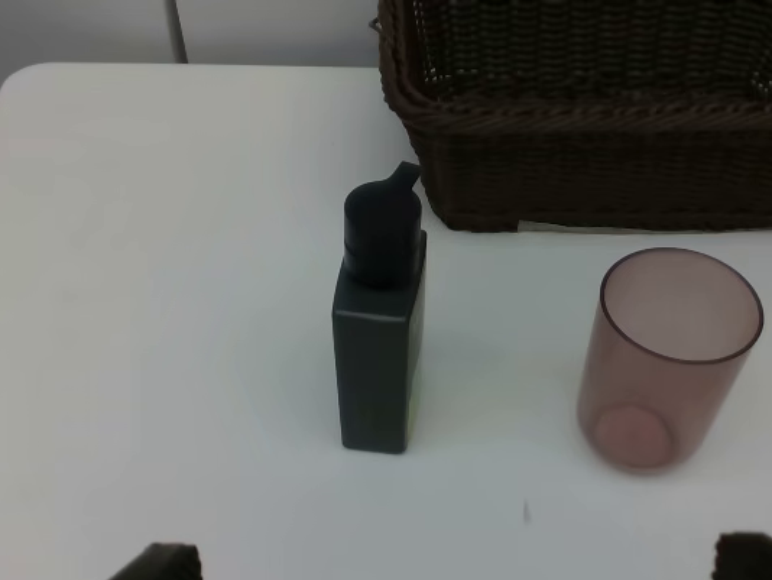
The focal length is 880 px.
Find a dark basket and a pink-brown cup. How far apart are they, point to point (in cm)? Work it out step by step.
Dark basket: at (645, 114), depth ≈ 46.5 cm
Pink-brown cup: at (677, 329), depth ≈ 41.5 cm
Difference in the image plane ≈ 11.3 cm
Depth difference = 46.5 - 41.5 = 5.0 cm
Distance = √(difference in the image plane² + depth difference²) = √(11.3² + 5.0²) = 12.4 cm
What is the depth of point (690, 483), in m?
0.435
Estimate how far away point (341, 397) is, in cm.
41.1
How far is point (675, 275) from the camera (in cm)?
40.1
